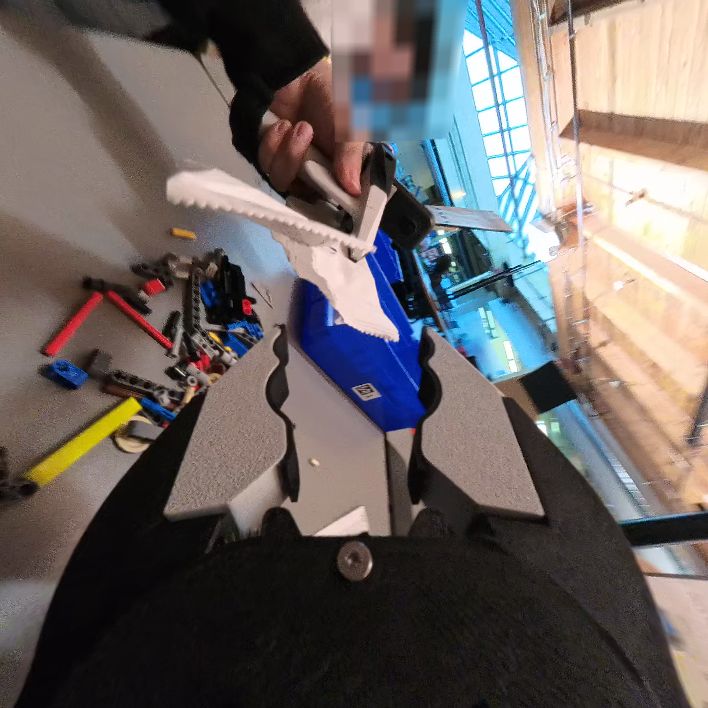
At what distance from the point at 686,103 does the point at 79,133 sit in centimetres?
458.8

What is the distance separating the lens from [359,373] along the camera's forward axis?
16.25 inches

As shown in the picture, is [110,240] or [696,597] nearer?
[110,240]

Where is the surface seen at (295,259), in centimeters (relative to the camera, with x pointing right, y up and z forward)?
(-2.9, 4.7, 14.9)

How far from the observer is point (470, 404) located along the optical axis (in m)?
0.087

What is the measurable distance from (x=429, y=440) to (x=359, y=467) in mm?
359

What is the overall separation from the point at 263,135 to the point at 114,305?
0.158 m

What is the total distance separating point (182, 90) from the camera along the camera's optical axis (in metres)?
0.349

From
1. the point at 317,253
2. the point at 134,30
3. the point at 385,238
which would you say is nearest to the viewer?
the point at 317,253

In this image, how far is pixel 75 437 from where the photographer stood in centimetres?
14.2

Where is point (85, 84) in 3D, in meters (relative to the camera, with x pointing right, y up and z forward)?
(-0.205, 0.206, 0.227)

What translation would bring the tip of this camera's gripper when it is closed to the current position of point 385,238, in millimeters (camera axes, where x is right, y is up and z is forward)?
(90, 316, 698)

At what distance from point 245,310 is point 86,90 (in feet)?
0.648

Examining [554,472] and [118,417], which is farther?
[118,417]

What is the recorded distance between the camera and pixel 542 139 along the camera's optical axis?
4358 millimetres

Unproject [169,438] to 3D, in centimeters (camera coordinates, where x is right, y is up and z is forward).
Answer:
(-4.7, -2.2, 7.6)

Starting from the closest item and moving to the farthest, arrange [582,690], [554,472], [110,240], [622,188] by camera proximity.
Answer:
[582,690] < [554,472] < [110,240] < [622,188]

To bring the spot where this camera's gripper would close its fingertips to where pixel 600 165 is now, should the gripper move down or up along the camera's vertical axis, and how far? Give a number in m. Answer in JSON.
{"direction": "up", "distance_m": 2.556}

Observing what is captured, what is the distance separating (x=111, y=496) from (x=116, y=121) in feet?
1.040

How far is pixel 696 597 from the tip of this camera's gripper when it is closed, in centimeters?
47.6

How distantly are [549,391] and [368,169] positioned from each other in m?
1.924

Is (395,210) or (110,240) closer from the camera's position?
(110,240)

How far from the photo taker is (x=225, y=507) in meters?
0.061

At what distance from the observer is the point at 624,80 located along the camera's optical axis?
3204 millimetres

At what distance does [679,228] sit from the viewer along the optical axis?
3.309m

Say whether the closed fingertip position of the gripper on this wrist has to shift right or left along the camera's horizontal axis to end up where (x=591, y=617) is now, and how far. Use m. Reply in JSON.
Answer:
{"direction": "right", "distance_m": 0.037}

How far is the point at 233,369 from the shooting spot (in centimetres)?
10.0
